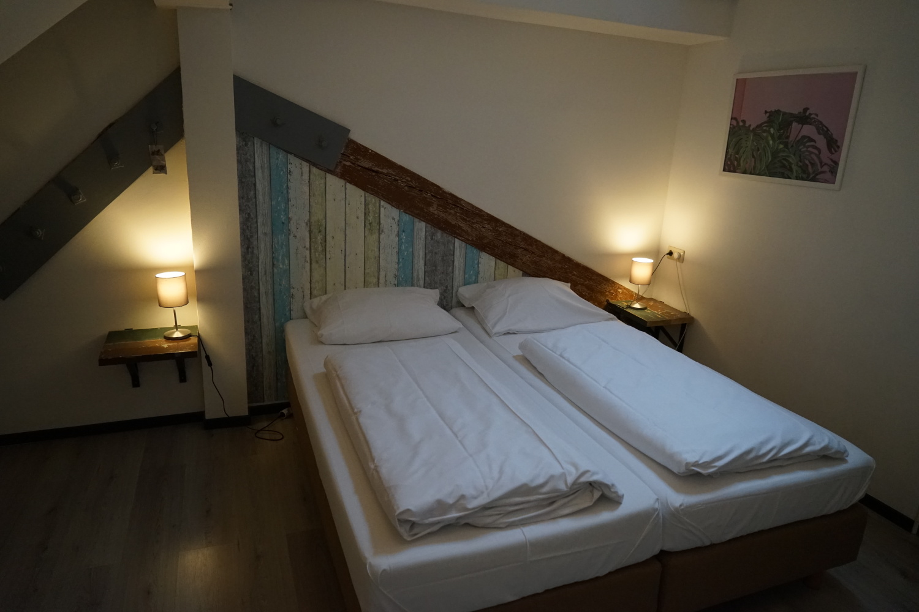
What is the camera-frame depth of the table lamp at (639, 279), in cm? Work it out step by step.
Edge pixels: (644, 257), (636, 309)
Real size across the line of sight ~ 33.1 cm
Size in the image = sqrt((644 - 636)**2 + (309 - 257)**2) = 53 px
Focal length ~ 610 px
Depth = focal length * real size / size in the image = 610 * 33.1 / 53 = 381.0 cm
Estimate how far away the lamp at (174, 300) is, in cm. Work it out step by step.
Edge pixels: (170, 271), (178, 340)
Real size across the line of sight ~ 33.0 cm
Size in the image = sqrt((178 - 170)**2 + (340 - 271)**2) = 69 px
Depth = focal length * real size / size in the image = 610 * 33.0 / 69 = 291.7 cm
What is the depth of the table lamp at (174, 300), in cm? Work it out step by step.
Edge pixels: (169, 271), (177, 340)
Real size across the line of sight ~ 33.1 cm
Size in the image = sqrt((177 - 169)**2 + (340 - 271)**2) = 69 px
Depth = focal length * real size / size in the image = 610 * 33.1 / 69 = 292.6 cm
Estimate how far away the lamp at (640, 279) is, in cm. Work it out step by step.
Edge pixels: (643, 257), (635, 309)
Real size across the line of sight ~ 33.3 cm
Size in the image = sqrt((643 - 635)**2 + (309 - 257)**2) = 53 px
Depth = focal length * real size / size in the image = 610 * 33.3 / 53 = 383.3 cm
